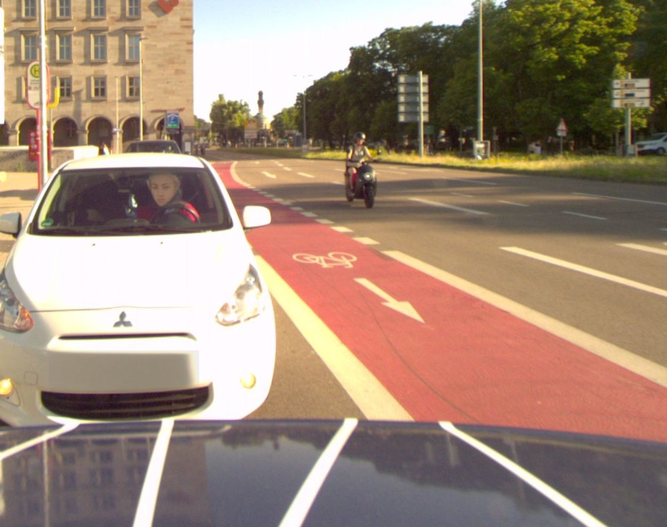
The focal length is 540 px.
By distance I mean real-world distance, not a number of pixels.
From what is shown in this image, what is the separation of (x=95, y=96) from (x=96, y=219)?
51842 mm

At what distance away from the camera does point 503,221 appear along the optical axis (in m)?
11.6

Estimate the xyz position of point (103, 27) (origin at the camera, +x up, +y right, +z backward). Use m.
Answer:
(23.18, -22.56, -47.41)

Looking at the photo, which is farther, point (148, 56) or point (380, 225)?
point (148, 56)

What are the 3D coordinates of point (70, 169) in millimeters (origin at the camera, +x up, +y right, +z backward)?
(4405, -13227, -24946)

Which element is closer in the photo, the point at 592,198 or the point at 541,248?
the point at 541,248

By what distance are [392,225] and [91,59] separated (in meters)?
48.6

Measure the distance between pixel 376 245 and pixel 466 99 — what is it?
52703mm

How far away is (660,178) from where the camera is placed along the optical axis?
18.0 meters

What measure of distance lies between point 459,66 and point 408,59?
496 inches

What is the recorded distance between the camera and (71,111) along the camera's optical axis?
159 ft

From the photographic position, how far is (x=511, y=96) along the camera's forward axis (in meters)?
58.1

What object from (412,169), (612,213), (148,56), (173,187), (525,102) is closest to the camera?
(173,187)

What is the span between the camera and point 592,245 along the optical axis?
948 cm

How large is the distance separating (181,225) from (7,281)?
181 cm

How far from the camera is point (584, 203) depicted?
14.4 metres

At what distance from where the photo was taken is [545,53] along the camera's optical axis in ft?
177

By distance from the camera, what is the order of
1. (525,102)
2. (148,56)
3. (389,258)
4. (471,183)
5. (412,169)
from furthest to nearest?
(525,102)
(148,56)
(412,169)
(471,183)
(389,258)

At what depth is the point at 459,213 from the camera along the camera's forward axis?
12628 mm

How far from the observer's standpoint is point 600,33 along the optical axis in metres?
58.0

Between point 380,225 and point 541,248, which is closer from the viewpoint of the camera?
point 541,248

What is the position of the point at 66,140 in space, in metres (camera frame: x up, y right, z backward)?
(12.47, -28.35, -52.00)

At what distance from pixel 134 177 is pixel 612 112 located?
43.4 meters
